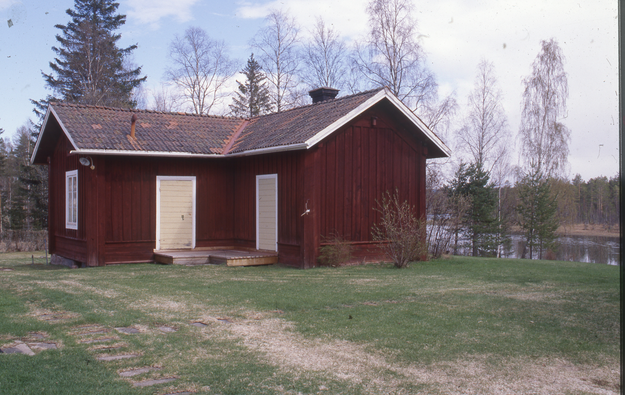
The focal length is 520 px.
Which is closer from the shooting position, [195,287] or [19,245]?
[195,287]

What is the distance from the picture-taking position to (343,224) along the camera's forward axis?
1289 cm

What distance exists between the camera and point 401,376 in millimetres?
4422

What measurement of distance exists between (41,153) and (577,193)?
120 ft

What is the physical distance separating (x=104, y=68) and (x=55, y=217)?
15.6 metres

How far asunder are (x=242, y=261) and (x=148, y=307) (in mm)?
5455

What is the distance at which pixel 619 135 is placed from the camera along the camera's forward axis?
94.7 inches

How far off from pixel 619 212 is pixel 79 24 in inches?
1241

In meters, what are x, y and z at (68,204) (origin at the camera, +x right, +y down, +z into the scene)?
(-6.91, 0.20, 14.72)

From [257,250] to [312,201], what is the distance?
2.75 m

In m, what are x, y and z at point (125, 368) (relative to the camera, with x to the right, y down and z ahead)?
(-1.64, 1.50, 4.57)

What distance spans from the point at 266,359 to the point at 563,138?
95.5 ft

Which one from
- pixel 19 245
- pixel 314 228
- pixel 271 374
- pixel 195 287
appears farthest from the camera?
pixel 19 245

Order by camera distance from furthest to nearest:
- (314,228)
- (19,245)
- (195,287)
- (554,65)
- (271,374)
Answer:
1. (554,65)
2. (19,245)
3. (314,228)
4. (195,287)
5. (271,374)

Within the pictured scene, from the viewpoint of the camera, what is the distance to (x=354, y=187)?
13102 mm

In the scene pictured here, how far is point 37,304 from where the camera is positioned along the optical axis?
7.51m

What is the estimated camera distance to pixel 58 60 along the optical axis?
29.5m

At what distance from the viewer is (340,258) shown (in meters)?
12.4

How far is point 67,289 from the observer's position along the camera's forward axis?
886 centimetres

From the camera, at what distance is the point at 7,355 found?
4.85 metres

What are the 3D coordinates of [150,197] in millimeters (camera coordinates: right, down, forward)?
(-4312, -7, 13867)

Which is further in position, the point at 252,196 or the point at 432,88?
the point at 432,88

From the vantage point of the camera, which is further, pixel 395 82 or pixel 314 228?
pixel 395 82
